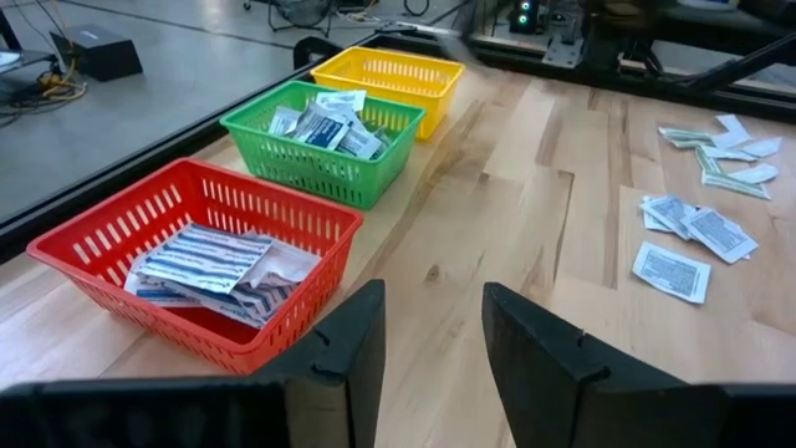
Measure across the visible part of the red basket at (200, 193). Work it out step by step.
Real span ≈ 15.1 cm
Edge pixels: (107, 200), (323, 305)
Apparent span = √((323 - 107)² + (305 - 200)²) = 240 px
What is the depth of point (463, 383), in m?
0.232
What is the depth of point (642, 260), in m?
0.319
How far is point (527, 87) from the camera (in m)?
0.603
